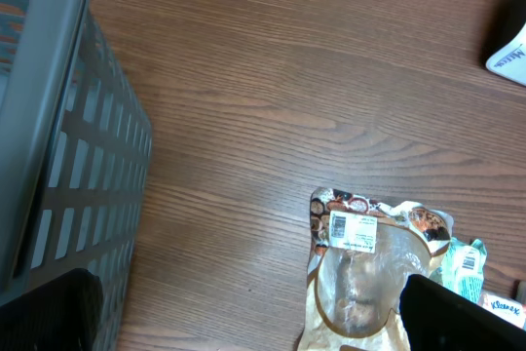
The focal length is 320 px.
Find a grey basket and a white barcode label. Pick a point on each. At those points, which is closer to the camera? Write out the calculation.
Grey basket: pixel (45, 137), depth ≈ 10.0 cm
White barcode label: pixel (352, 227), depth ≈ 34.1 cm
Comparison: 10.0 < 34.1
Closer: grey basket
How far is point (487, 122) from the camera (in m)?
0.390
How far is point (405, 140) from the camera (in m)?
0.387
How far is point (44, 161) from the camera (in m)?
0.101
